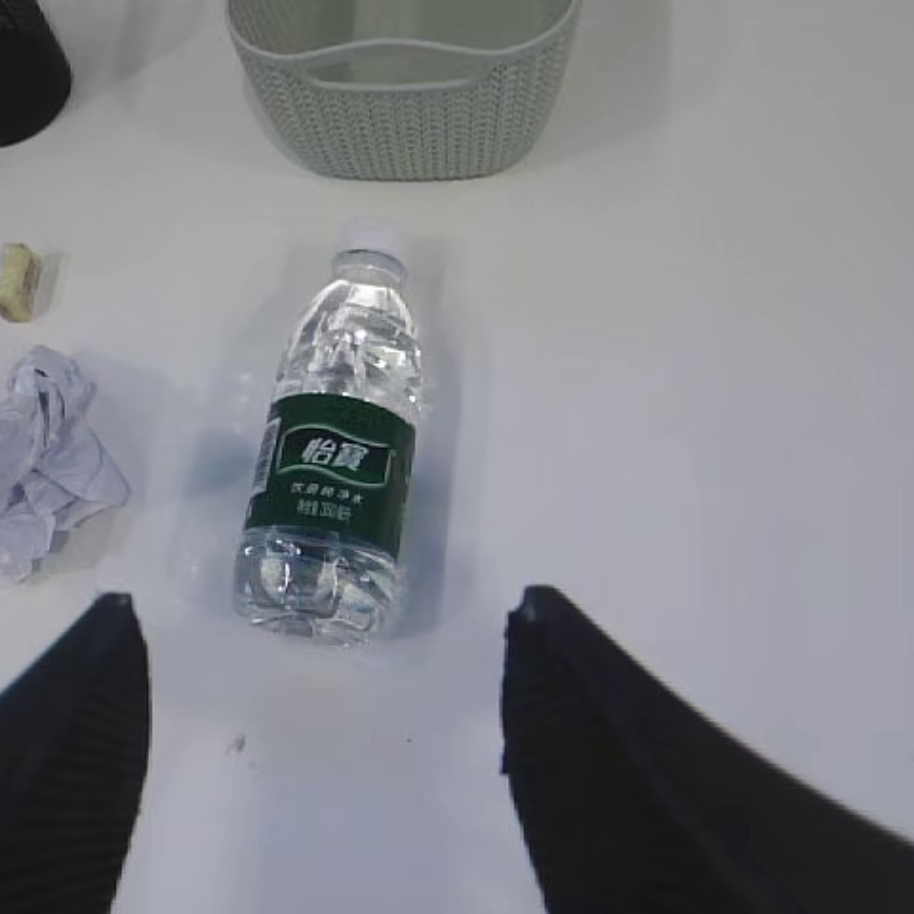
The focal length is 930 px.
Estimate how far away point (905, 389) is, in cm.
37.8
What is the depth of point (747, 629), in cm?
35.0
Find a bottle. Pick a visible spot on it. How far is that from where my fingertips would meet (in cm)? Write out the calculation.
Where the fingertips would meet: pixel (318, 618), depth ≈ 12.1 cm
Bottle: pixel (317, 576), depth ≈ 32.9 cm
Forward = object depth − fingertip depth = 32.9 − 12.1 = 20.8 cm
Right of the fingertips ≈ -0.3 cm
Down from the fingertips ≈ 2.9 cm
Straight-line distance = √(forward² + right² + down²) = √(20.8² + (-0.3)² + 2.9²) = 21.0 cm
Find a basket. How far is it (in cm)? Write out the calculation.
Pixel: (381, 90)
Edges: (256, 90), (558, 90)
Size in pixels = 558 − 256 = 302 px
Real size ≈ 13.2 cm
Depth = focal length × real size / size in pixels = 930 × 13.2 / 302 = 40.6 cm
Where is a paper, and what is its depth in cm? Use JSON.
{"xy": [29, 471], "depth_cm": 37.4}
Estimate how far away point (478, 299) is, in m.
0.427
